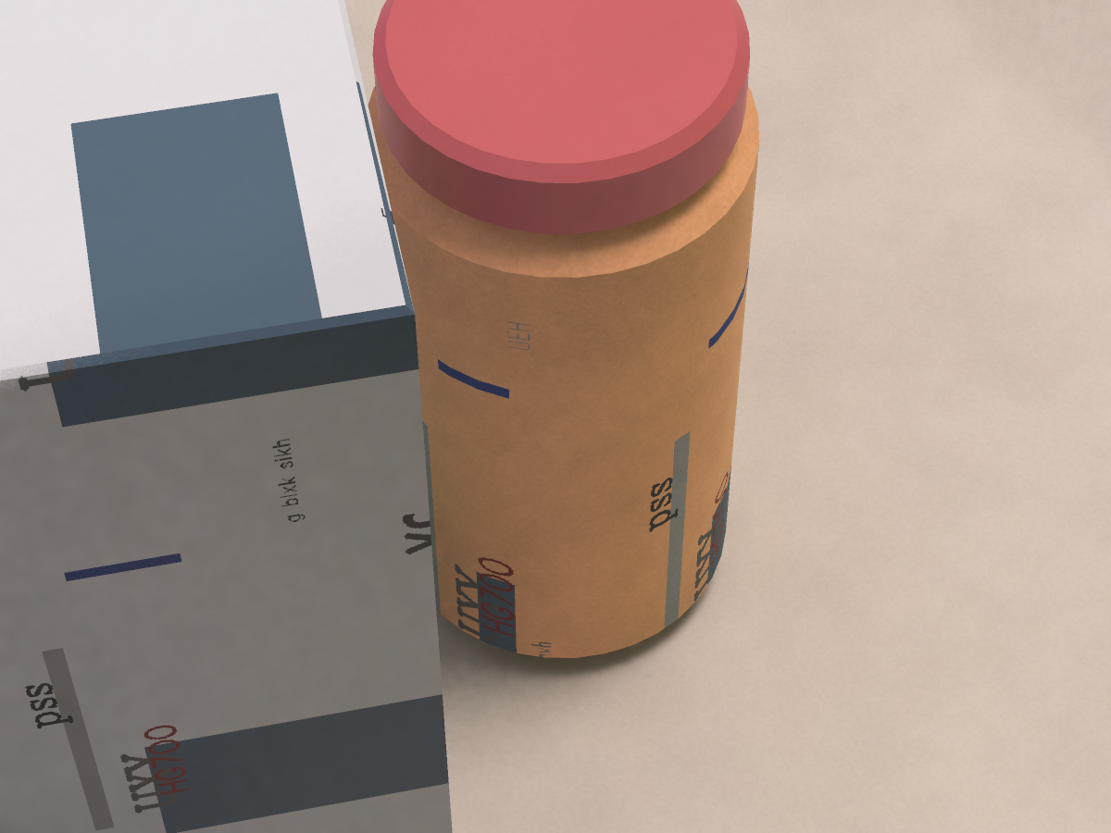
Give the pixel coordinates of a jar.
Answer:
(571, 300)

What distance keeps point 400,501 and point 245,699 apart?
4.2 centimetres

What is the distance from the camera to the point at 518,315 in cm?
39.4

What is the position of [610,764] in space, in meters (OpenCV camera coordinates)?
(0.010, 0.062, 0.464)

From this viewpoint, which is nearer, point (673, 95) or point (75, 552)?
point (75, 552)

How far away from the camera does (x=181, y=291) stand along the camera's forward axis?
27.1 centimetres

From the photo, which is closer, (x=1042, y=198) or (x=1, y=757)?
(x=1, y=757)

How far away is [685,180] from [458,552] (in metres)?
0.099

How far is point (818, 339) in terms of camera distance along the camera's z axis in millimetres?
523

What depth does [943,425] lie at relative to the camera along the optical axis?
1.674 ft

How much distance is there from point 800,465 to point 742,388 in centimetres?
2.2

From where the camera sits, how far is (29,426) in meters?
0.271

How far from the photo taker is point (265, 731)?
32.8 centimetres

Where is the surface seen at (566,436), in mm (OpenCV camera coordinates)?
(2, 3, 418)

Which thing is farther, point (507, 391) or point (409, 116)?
point (507, 391)

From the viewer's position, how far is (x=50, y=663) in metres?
0.307

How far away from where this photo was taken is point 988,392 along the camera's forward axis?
1.689 ft

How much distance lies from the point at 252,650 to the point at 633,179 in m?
0.100
